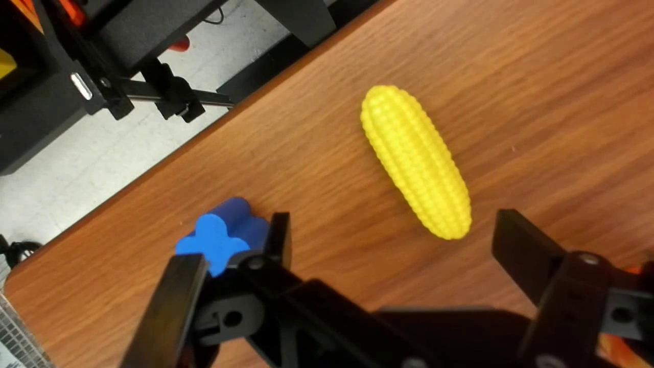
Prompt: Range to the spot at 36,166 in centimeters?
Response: 111.2cm

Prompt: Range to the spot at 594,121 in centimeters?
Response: 21.9cm

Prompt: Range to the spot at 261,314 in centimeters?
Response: 11.5cm

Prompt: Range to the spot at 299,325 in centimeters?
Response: 9.1cm

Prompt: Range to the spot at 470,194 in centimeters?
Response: 23.4cm

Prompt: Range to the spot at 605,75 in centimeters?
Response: 21.3cm

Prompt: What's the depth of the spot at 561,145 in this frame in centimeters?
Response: 22.3cm

